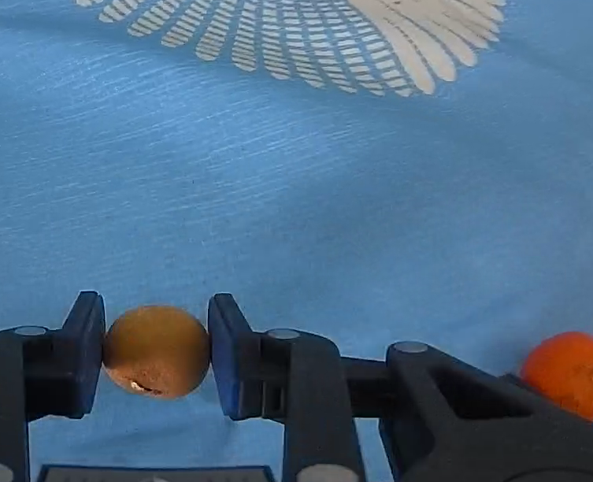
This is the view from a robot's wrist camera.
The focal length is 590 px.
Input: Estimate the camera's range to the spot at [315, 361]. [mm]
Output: About 99 mm from the camera.
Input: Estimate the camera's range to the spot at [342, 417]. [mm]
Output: About 82 mm from the camera.
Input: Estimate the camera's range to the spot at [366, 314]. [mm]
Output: About 206 mm from the camera.
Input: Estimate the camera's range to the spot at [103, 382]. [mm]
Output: About 178 mm from the camera.
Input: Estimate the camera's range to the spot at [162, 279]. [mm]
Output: About 198 mm from the camera.
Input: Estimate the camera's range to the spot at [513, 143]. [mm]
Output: About 253 mm from the camera.
